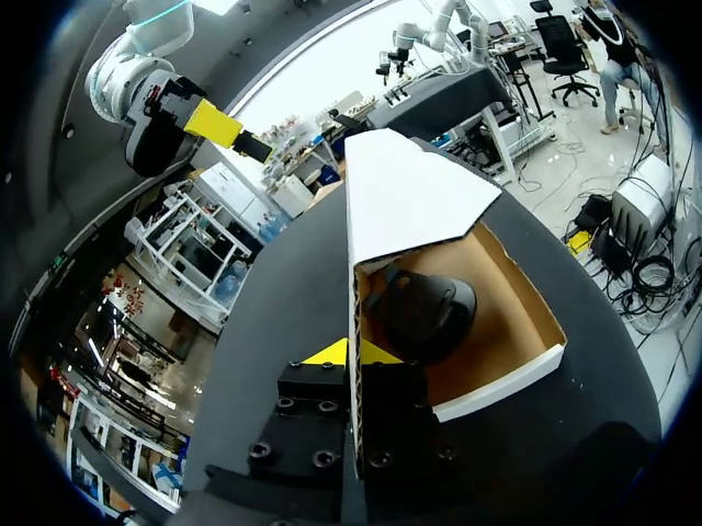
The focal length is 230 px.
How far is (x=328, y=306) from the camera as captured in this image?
304mm

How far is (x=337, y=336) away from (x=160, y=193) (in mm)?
5132

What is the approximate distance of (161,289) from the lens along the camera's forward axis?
95.97 inches

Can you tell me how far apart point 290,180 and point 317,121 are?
1522 millimetres

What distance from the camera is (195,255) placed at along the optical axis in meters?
2.725

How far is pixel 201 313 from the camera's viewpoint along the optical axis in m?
2.791

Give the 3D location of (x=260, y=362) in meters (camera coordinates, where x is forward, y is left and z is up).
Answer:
(0.321, 0.147, -0.167)

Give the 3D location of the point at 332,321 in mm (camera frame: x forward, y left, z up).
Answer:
(276, 25, -79)

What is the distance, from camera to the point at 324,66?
339.5 cm

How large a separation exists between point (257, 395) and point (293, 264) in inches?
11.32

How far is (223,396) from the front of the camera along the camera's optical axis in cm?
32.9

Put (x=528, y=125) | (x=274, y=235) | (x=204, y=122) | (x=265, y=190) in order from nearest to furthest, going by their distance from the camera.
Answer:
(x=204, y=122), (x=528, y=125), (x=274, y=235), (x=265, y=190)

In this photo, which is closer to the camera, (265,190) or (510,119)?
(510,119)

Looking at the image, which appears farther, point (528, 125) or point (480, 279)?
point (528, 125)

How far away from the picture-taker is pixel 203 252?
2.865m

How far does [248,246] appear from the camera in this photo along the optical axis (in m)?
3.731

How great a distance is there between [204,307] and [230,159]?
10.075 feet

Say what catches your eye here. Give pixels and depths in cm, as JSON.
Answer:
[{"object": "black metal phone stand", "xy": [423, 313], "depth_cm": 17.8}]
